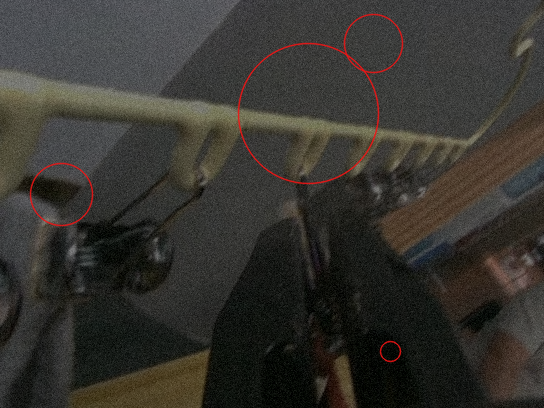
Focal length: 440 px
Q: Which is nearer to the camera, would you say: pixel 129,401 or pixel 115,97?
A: pixel 115,97
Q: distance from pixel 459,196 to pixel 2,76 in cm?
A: 44.4
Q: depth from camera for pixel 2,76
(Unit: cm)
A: 6.5
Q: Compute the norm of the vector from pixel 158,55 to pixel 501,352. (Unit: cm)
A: 97.8
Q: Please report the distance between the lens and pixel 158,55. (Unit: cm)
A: 97.0
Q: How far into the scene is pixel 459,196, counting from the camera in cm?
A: 44.3
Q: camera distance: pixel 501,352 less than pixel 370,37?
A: Nope.
